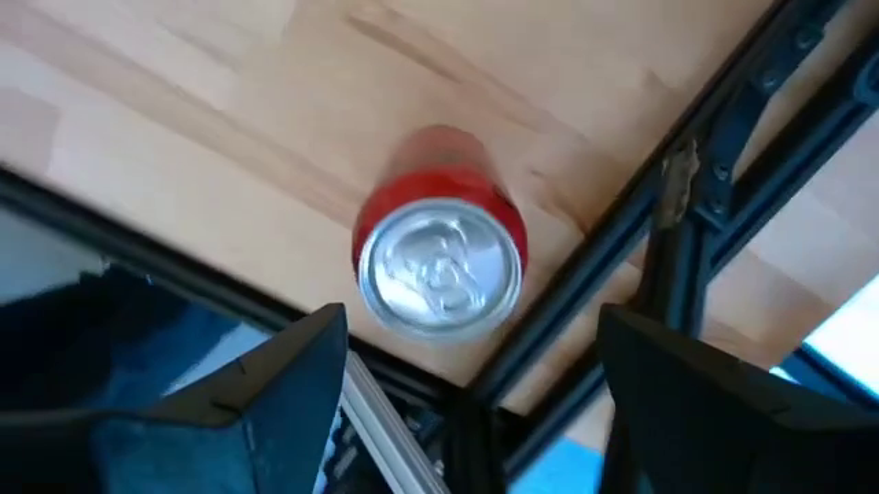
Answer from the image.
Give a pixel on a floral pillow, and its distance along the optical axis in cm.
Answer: not in this picture
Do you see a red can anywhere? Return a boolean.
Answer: true
